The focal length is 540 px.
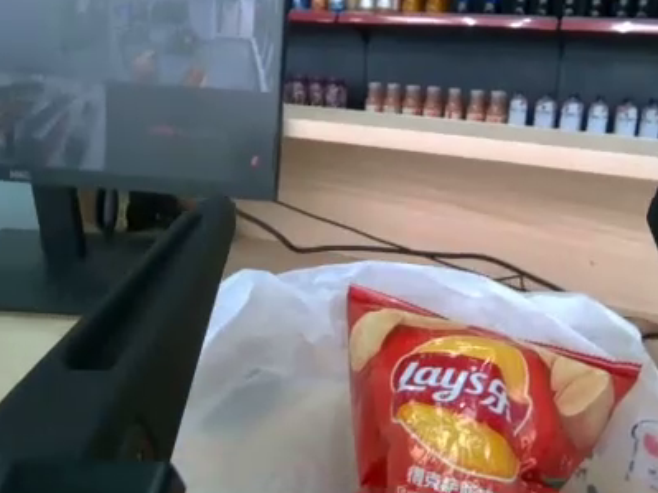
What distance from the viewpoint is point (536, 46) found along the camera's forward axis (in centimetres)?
167.3

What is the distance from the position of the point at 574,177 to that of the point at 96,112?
460 mm

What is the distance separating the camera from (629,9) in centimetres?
147.7

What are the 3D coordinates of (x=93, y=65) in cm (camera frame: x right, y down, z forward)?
(-21.8, -17.0, 53.5)

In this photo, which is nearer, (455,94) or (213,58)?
(213,58)

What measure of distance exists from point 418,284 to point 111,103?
0.359m

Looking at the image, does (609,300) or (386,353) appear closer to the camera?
(386,353)

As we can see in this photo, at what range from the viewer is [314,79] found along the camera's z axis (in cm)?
194.0

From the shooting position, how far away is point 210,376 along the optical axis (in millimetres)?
339

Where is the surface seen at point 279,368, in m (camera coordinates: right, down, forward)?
(-0.031, 0.081, 0.367)

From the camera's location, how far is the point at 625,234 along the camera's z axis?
19.53 inches

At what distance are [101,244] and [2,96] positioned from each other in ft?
0.591

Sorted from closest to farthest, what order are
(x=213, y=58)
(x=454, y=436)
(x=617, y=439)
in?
(x=454, y=436) < (x=617, y=439) < (x=213, y=58)

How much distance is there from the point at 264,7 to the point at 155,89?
0.419 ft

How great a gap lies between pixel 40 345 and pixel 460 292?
0.353 m

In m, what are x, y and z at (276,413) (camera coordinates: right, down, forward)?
(-0.032, 0.106, 0.353)

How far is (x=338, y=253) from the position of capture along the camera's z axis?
647 mm

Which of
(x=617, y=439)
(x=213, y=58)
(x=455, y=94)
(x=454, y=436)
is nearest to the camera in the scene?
(x=454, y=436)

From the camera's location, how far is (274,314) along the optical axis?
33.7 cm

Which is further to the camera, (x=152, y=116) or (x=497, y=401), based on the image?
(x=152, y=116)

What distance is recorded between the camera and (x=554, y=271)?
0.539 m

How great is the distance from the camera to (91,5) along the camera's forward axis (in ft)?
1.736

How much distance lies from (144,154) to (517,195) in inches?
14.36
